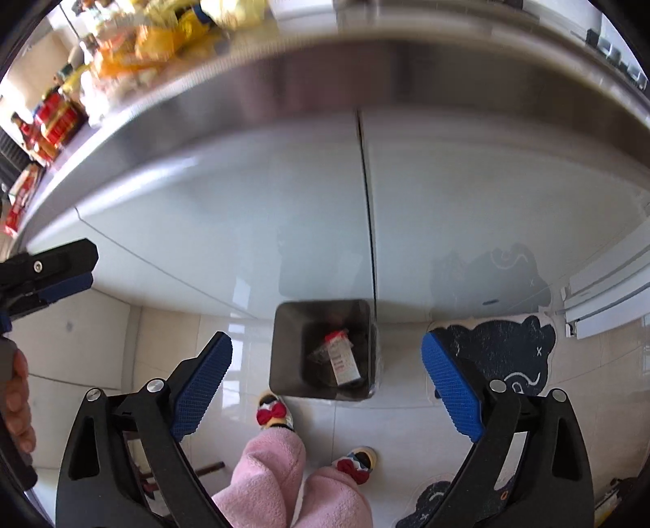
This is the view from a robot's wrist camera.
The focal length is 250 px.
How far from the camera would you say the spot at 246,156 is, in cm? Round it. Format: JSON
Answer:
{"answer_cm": 13}
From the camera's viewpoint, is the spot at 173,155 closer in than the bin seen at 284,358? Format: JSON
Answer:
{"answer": true}
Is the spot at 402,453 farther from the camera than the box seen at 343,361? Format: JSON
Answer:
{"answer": true}
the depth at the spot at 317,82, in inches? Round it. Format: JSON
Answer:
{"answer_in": 3}
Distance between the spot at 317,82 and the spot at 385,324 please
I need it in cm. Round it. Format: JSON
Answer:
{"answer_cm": 80}
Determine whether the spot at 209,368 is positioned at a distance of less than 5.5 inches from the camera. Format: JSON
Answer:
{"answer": true}
